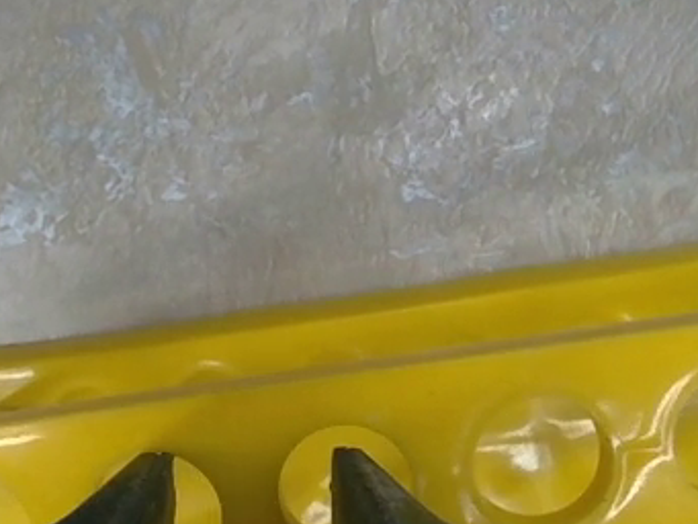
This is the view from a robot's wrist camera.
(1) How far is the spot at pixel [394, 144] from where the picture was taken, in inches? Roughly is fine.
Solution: Roughly 9 inches.
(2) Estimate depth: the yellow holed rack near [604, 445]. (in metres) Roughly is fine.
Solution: Roughly 0.15 metres.
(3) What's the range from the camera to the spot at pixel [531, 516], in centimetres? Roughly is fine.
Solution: Roughly 15 centimetres.
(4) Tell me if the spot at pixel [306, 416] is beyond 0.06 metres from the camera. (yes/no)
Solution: Yes.
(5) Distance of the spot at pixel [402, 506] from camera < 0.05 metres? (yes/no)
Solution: No.
